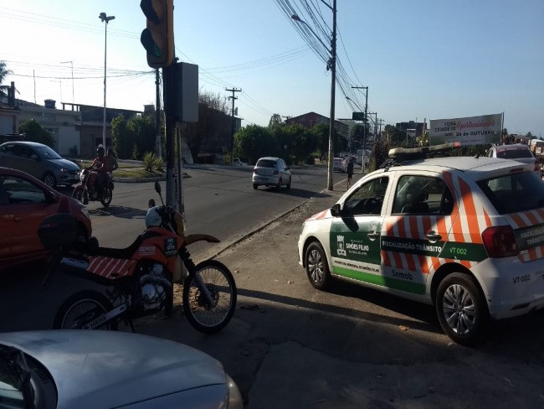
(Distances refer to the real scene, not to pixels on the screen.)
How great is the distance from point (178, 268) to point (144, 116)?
53.8m

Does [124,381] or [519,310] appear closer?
[124,381]

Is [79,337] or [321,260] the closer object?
[79,337]

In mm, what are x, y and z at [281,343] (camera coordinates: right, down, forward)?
(97, 1392, 4992)

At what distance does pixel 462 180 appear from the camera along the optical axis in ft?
16.4

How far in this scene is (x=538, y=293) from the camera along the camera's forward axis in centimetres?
456

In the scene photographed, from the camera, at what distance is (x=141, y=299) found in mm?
4777

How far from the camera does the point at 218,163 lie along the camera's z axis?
73500mm

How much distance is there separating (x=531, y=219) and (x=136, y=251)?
3.83 m

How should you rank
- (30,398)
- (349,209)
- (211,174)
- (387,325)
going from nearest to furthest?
(30,398), (387,325), (349,209), (211,174)

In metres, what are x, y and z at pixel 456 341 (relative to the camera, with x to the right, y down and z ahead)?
(1.79, 1.33, 4.82)

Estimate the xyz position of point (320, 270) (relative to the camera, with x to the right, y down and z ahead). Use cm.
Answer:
(67, 89, 675)

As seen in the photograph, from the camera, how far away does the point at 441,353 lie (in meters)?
4.69

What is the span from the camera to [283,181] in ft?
81.7

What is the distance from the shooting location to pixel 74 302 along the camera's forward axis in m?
4.54

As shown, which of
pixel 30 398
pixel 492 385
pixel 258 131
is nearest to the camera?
pixel 30 398

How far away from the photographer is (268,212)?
15.9 meters

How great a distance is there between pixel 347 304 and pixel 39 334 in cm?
400

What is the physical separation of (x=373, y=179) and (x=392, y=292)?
1438 millimetres

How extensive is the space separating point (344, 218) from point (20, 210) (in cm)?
455

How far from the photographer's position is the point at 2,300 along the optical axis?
6.36 meters

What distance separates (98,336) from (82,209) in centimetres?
574

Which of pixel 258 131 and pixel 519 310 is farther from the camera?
pixel 258 131
